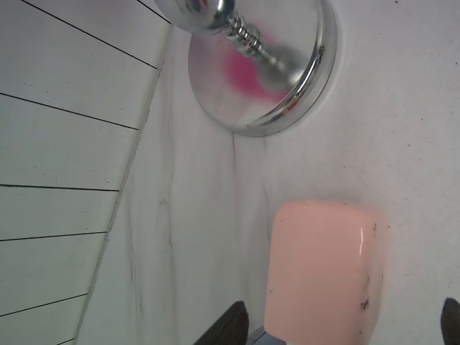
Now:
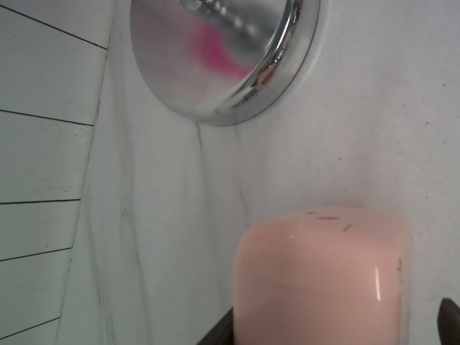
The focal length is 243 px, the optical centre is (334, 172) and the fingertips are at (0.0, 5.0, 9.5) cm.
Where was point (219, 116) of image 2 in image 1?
[250, 129]
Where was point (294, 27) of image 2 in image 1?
[316, 68]
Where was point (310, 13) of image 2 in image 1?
[329, 59]
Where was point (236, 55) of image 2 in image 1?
[267, 84]
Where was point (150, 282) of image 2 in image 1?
[180, 261]
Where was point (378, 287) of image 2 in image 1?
[362, 237]
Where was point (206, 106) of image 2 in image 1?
[244, 121]
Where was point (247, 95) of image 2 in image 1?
[276, 116]
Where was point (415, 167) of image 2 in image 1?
[398, 176]
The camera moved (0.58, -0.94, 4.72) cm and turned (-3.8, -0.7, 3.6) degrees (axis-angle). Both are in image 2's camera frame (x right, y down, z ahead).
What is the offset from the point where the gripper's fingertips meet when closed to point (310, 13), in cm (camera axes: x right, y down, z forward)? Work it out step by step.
Same point in image 1: (329, 59)
Lens distortion: small
With the camera's turn undone = (329, 59) rotated by (3.8, 0.7, -3.6) degrees = (324, 39)
Shift in y = 39 - 13 = 26 px
Pixels from centre = 39 - 172 = -133 px
Depth = (focal length · move down - pixels from centre · move ahead) / shift = (243 · (-0.94) - (-133) · 4.72) / 26 = (-228.42 - (-627.76)) / 26 = 399.34 / 26 = 15.4 cm
Right of the camera ≈ -1.5 cm
Down from the camera ≈ -9.5 cm
From the fingertips = (right, down, depth) - fingertips = (-1.5, -9.5, 15.4) - (0.0, 5.0, 9.5) = (-1.5, -14.5, 5.9) cm
Between the fingers? no
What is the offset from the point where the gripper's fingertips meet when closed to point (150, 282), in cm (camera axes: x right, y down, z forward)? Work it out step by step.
Same point in image 1: (180, 261)
Lens distortion: small
With the camera's turn undone = (180, 261) rotated by (3.8, 0.7, -3.6) degrees = (193, 252)
Shift in x = 193 - 150 = 43 px
Pixels from centre = 193 - 334 = -141 px
Depth = (focal length · move right - pixels from centre · move ahead) / shift = (243 · 0.58 - (-141) · 4.72) / 43 = (140.94 - (-665.52)) / 43 = 806.46 / 43 = 18.8 cm
Right of the camera ≈ -14.3 cm
Down from the camera ≈ 8.0 cm
From the fingertips = (right, down, depth) - fingertips = (-14.3, 8.0, 18.8) - (0.0, 5.0, 9.5) = (-14.3, 3.0, 9.3) cm
Between the fingers? no
